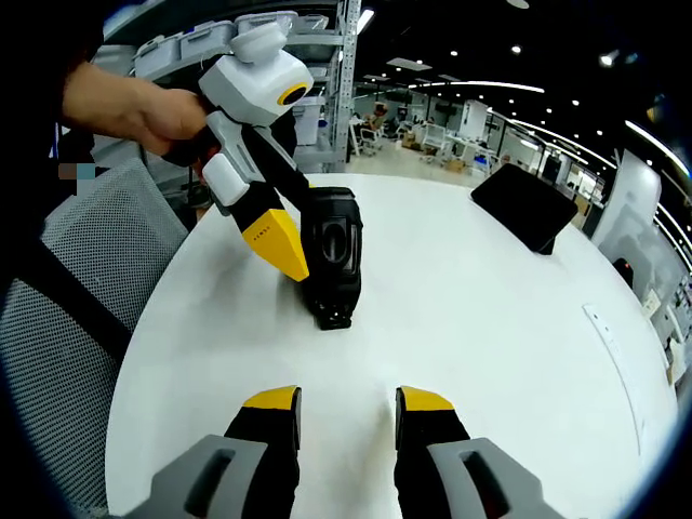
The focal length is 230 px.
Prompt: Estimate depth: the spot at (160, 324).
Response: 156mm

Prompt: Need depth of the tape measure near (330, 254) from the camera.
Response: 164mm

Prompt: please estimate depth for the spot at (343, 95)
Response: 683mm

